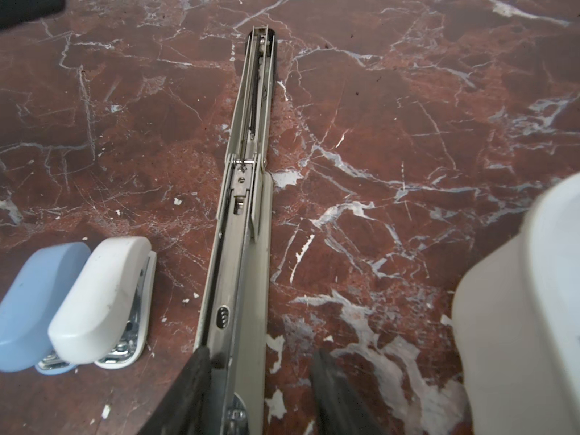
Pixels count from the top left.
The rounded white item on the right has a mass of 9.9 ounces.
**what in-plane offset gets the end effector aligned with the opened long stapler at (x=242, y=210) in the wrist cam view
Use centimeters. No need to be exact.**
left by 1, then up by 3

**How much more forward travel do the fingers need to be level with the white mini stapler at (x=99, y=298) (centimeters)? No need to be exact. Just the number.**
2

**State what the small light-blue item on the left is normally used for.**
It is normally used to fasten sheets of paper together with staples.

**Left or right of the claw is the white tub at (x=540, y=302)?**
right

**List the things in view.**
There is a blue mini stapler, a white mini stapler, a long opened metal stapler and part of a rounded white tub-like object, with dark gripper fingers at the edge.

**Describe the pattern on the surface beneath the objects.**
Reddish-brown marble with pale veins

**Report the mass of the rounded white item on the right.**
9.9 ounces

